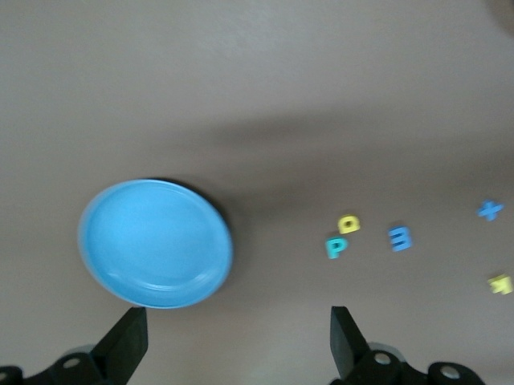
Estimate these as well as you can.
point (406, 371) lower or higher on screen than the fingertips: lower
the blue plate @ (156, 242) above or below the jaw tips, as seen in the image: above
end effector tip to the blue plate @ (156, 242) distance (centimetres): 30.0
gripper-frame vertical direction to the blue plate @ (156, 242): down
